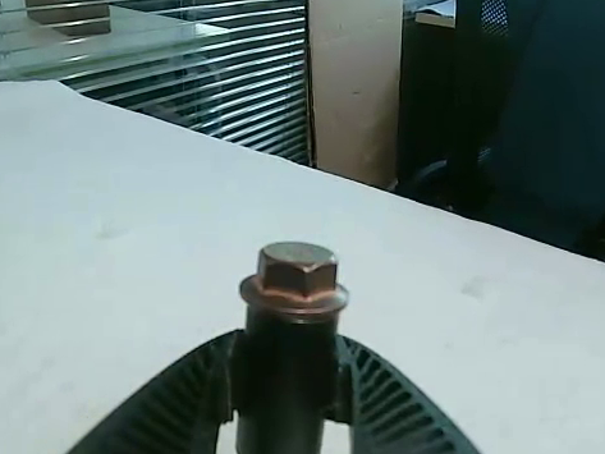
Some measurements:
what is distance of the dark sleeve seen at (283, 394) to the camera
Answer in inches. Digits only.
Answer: 4.7
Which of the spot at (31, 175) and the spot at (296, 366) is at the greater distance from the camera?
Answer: spot at (31, 175)
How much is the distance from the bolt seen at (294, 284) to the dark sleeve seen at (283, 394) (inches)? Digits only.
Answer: 0.9
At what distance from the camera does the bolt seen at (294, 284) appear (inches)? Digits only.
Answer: 4.6
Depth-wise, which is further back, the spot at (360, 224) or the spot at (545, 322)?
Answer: spot at (360, 224)
